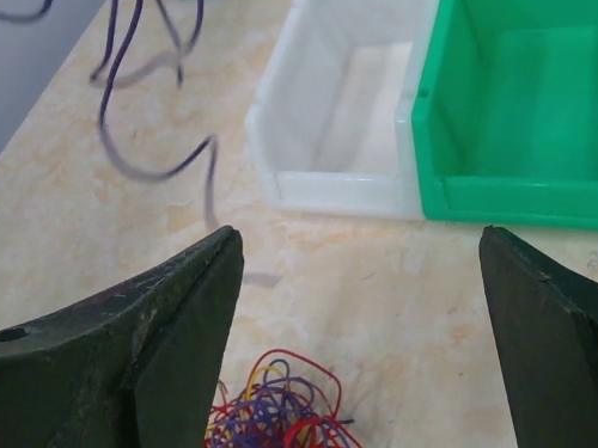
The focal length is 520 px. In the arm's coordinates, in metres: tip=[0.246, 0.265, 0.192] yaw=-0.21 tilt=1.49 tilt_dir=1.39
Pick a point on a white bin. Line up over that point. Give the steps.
White bin: at (348, 191)
Spot straight below the gripper: (492, 375)
Gap right in the picture ~ -0.071 m
Gap up in the picture ~ 0.111 m
Picture right, in the arm's axes = (cos(yaw), sin(yaw)) = (cos(-0.21), sin(-0.21)) = (0.978, -0.208)
Picture up, in the arm's axes = (-sin(yaw), cos(yaw)) = (0.208, 0.978)
Move = gap right * picture right + gap up * picture up = -0.071 * (0.978, -0.208) + 0.111 * (0.208, 0.978) = (-0.046, 0.123) m
Goal = tip + move = (0.246, 0.265) + (-0.046, 0.123) = (0.200, 0.388) m
Length of the move = sqrt((-0.046)**2 + 0.123**2) = 0.131 m
Lined up before moving (within 0.02 m)? 0.131 >= 0.02, so no
